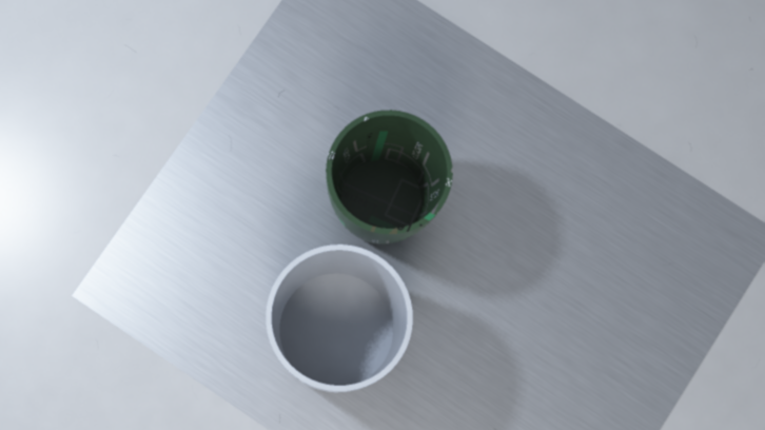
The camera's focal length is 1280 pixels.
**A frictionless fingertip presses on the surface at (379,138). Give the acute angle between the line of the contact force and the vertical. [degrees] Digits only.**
84

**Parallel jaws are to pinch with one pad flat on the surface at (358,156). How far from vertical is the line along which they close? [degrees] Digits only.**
82

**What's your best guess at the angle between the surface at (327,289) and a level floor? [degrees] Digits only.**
0

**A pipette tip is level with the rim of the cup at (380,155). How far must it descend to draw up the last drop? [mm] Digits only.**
90

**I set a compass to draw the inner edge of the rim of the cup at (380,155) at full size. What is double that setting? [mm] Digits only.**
71

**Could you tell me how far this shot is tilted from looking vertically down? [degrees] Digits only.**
11

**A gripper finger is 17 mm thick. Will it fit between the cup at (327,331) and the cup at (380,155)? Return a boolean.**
False

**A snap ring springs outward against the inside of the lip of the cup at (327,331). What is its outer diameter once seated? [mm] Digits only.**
82

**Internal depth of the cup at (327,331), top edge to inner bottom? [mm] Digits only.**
86

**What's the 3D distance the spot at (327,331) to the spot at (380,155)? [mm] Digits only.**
125

